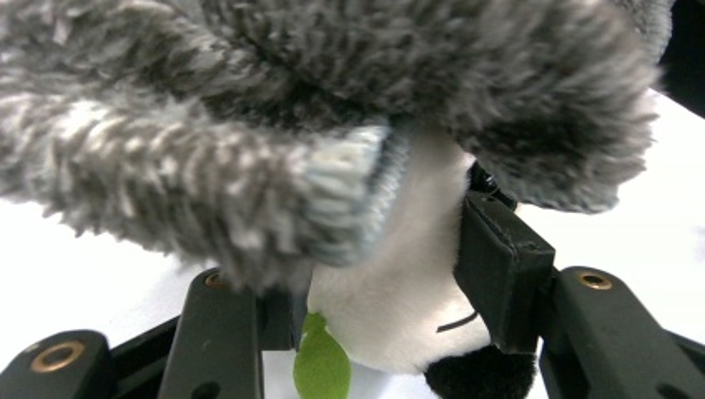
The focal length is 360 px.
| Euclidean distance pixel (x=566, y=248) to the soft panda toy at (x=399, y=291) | 19.3 cm |
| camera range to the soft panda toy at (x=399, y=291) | 9.2 cm |
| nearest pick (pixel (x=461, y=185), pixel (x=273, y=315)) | pixel (x=273, y=315) |
